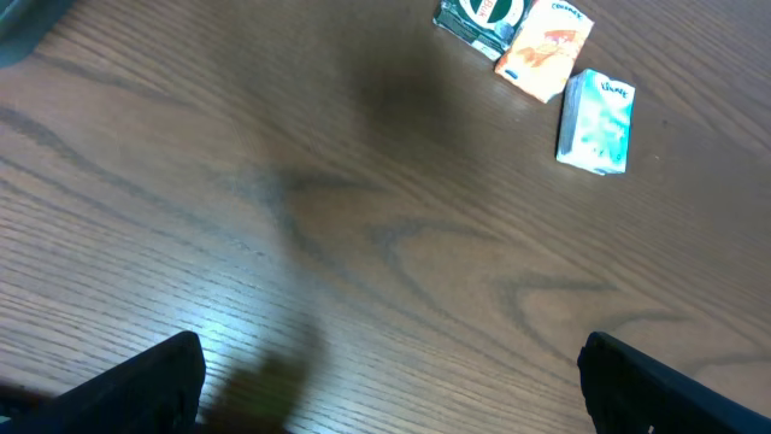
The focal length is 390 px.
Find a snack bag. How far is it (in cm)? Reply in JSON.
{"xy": [536, 62], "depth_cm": 29.7}
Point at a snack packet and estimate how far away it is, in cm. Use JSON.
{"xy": [593, 145], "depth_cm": 30.6}
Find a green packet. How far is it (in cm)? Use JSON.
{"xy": [483, 22], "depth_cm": 29.2}
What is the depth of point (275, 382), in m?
0.262
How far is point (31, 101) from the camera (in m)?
0.237
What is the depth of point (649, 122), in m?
0.357
